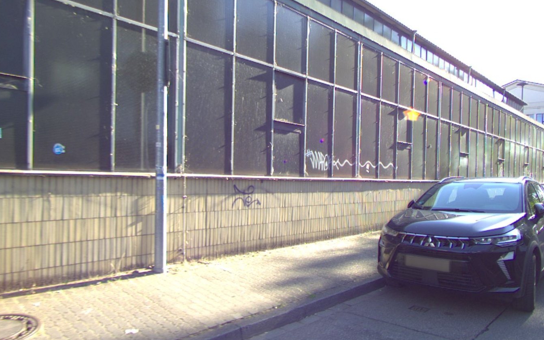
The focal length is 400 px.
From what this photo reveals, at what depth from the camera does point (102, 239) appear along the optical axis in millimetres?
4781

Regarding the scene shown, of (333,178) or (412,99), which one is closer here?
(333,178)

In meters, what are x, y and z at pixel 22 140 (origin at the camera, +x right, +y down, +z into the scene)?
(-2.74, -0.32, 4.21)

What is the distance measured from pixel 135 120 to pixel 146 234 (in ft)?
4.80

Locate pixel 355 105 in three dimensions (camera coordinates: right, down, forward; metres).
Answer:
(1.86, -1.40, 9.27)

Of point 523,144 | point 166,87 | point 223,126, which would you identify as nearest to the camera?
point 166,87

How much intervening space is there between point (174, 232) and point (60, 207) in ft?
5.35

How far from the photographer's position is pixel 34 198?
13.9 feet

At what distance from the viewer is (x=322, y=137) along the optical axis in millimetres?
8442

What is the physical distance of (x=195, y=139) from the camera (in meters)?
6.00

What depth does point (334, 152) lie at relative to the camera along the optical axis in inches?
347

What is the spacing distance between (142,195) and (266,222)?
2510mm

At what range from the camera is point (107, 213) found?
4844 millimetres

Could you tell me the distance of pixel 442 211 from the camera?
5521 mm

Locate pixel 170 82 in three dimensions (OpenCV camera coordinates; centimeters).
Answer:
(-133, -110, 518)

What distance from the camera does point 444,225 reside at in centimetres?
497

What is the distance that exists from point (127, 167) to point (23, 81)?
154 cm

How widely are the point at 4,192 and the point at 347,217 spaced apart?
6.72 m

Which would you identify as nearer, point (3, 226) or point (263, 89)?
point (3, 226)

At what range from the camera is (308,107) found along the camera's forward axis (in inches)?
316

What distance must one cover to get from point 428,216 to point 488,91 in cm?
1380

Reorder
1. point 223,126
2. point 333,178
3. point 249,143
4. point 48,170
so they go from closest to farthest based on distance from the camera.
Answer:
point 48,170 → point 223,126 → point 249,143 → point 333,178

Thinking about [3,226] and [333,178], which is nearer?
[3,226]
